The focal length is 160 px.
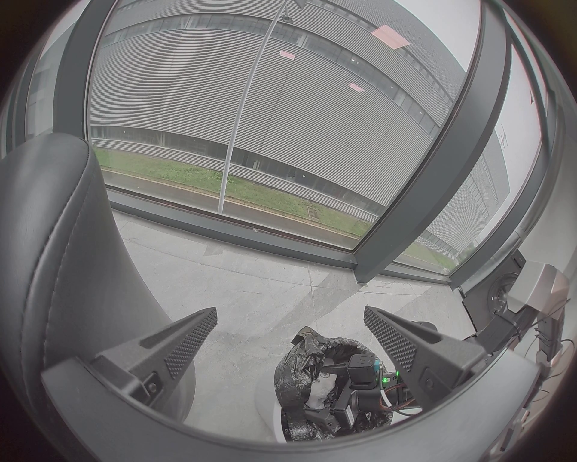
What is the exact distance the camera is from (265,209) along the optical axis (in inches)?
24.37

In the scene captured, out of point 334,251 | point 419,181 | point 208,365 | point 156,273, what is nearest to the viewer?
point 208,365

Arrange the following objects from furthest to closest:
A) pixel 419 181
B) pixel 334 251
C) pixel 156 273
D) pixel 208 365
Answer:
pixel 334 251 → pixel 419 181 → pixel 156 273 → pixel 208 365

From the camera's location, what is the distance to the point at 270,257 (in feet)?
2.064

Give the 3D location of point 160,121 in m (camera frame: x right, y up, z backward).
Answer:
(-0.428, 0.369, -0.360)

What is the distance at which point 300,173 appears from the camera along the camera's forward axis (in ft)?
1.735

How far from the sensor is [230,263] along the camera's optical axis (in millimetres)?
539

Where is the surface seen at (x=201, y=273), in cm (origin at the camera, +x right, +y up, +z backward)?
(-28.9, -13.6, -46.6)

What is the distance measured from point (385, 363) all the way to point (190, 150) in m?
1.078

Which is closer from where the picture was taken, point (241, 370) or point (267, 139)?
point (241, 370)

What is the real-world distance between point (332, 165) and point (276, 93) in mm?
293

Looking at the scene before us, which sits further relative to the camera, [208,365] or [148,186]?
[148,186]

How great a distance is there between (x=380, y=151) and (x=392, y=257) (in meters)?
0.428

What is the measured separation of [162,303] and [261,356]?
0.316m

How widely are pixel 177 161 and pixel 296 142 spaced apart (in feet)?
1.402

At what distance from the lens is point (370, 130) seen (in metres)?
0.424

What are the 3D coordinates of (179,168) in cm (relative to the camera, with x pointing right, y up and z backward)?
(-40.3, 23.3, -47.9)

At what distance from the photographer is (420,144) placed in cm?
43.5

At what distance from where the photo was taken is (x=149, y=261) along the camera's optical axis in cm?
40.7

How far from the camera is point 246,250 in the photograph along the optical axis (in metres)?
0.609

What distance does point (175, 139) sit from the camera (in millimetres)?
411

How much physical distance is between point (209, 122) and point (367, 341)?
0.946 m

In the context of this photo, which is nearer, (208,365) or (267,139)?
(208,365)
